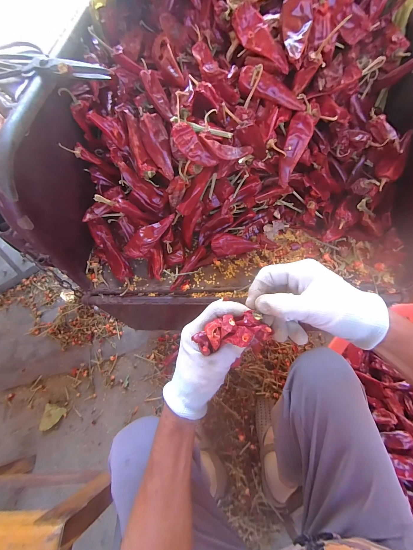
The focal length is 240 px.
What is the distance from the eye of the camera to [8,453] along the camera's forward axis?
26.63 inches

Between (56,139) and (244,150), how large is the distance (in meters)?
0.265

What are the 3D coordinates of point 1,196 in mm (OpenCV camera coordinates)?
(-206, -79, 236)

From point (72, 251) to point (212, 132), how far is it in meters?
0.270

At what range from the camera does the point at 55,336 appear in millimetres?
761

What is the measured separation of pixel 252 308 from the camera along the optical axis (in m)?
0.255

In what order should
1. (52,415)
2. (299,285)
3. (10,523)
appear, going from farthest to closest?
(52,415) → (10,523) → (299,285)

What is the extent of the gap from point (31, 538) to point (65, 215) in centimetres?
41.3

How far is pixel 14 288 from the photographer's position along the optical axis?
831 mm

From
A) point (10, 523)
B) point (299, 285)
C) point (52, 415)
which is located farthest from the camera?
point (52, 415)

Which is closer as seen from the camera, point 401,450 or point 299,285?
point 299,285

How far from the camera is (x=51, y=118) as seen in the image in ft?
1.048

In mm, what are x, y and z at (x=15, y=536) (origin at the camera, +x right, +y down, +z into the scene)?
(-233, 320, 293)

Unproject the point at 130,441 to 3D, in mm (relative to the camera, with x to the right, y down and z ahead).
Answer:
(-99, 218, 314)

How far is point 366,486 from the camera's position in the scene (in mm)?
335

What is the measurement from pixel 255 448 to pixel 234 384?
160mm

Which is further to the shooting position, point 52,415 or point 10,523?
point 52,415

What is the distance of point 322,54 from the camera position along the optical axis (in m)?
0.293

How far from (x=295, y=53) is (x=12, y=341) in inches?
38.87

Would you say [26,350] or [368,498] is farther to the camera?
[26,350]

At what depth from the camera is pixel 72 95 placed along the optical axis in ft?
1.139

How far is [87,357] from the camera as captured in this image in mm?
754

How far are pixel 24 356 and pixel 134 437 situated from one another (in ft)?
2.077
